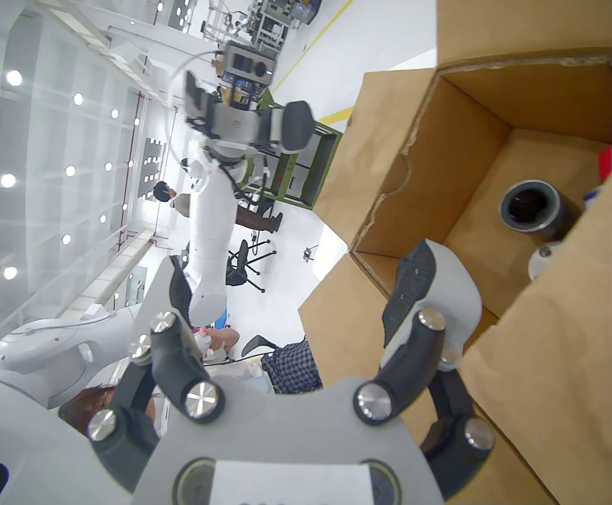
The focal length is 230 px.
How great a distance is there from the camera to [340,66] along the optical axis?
90.30 inches

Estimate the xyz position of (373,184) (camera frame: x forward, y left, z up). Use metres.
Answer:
(0.296, -0.100, 0.080)

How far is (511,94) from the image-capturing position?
7.17 inches

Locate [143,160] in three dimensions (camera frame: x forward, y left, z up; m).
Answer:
(5.668, 3.880, 2.154)

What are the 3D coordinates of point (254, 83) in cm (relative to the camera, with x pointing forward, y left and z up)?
(30.5, 5.8, 22.2)

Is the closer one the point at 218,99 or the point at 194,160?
the point at 218,99

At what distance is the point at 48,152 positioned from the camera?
353.0cm

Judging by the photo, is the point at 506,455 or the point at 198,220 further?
the point at 198,220

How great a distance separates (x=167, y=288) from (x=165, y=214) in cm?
679.5

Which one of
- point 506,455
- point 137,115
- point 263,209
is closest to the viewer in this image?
point 506,455

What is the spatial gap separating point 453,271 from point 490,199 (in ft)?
1.006

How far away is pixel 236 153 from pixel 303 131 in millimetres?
105

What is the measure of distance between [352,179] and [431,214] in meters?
0.125

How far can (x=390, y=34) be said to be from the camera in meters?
1.641

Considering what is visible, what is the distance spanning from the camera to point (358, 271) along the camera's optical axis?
11.98 inches

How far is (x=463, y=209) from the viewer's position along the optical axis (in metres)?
0.325

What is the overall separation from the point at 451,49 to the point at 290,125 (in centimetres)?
17.1

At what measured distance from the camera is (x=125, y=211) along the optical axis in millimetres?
5696

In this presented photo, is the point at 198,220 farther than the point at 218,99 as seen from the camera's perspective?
Yes

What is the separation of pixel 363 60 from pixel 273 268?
247.0 centimetres

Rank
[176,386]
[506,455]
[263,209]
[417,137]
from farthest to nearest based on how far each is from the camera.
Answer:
[263,209] > [417,137] > [506,455] > [176,386]

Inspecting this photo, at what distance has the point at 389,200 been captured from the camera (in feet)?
0.967

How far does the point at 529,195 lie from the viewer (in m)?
0.202
